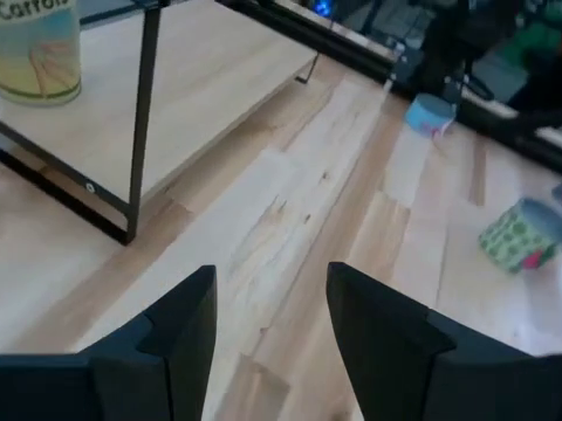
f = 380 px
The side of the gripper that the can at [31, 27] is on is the left.
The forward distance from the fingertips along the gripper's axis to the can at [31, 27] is 19.3 centimeters.
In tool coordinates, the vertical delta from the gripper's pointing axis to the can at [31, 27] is 8.9 centimeters up.
